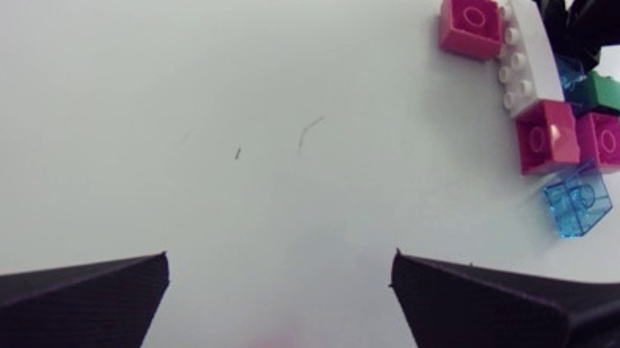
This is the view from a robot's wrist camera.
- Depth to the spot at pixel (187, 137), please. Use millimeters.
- Somewhere near 179 millimeters.
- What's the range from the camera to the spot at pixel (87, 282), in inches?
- Looks like 2.4 inches.
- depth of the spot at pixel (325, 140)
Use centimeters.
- Close to 17.7 centimeters.
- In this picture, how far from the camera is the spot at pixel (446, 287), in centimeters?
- 7.7 centimeters.
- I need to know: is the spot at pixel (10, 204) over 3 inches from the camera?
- yes
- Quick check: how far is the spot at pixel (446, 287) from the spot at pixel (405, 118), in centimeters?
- About 11.7 centimeters apart.
